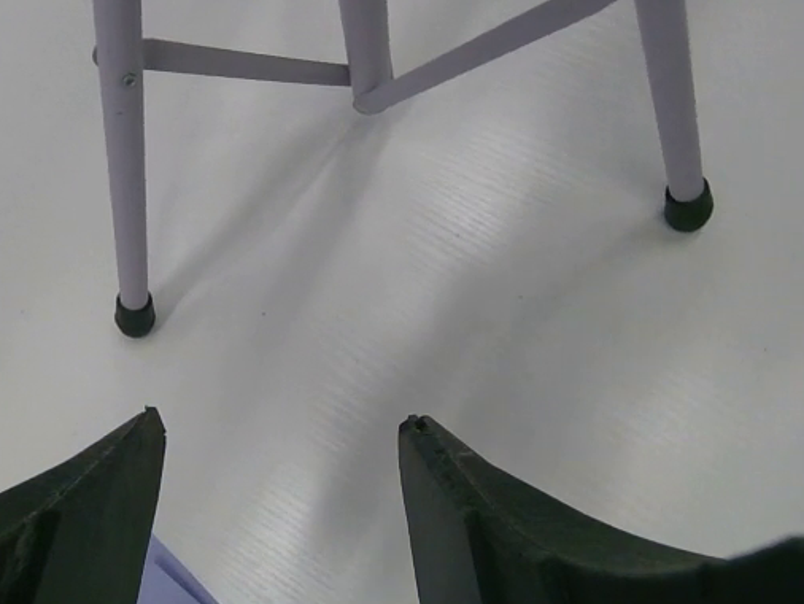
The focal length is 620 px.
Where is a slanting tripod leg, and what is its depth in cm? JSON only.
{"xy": [661, 8], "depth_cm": 18.7}
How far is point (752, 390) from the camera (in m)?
0.278
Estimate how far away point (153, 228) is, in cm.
33.7
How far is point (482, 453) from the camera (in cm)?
29.0
